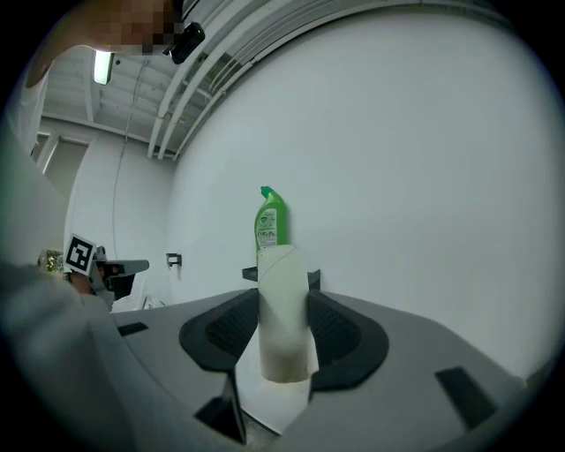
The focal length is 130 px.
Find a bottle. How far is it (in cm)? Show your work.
Pixel: (269, 220)
Endpoints: (255, 219), (287, 219)
Apparent span = 287 - 255 = 32 px
Actual span ≈ 8.5 cm
Depth = focal length * actual span / apparent span = 130 * 8.5 / 32 = 34.5 cm
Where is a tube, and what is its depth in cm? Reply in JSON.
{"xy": [284, 309], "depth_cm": 10.1}
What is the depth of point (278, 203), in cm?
34.3
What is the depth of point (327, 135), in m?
0.310
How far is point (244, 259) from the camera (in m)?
0.443
